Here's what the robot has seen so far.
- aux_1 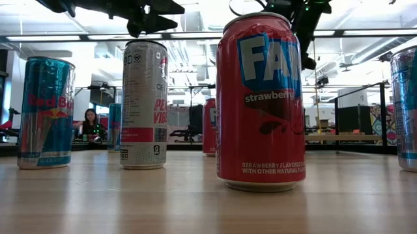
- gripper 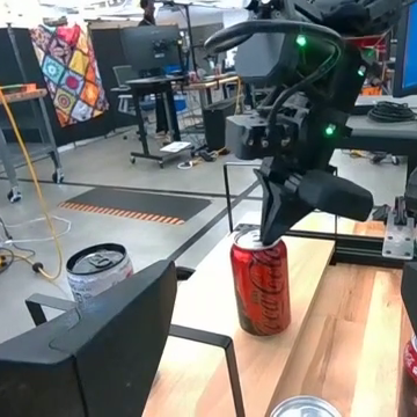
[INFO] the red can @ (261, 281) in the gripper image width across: 0.063 m.
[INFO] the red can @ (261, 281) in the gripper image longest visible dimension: 0.127 m.
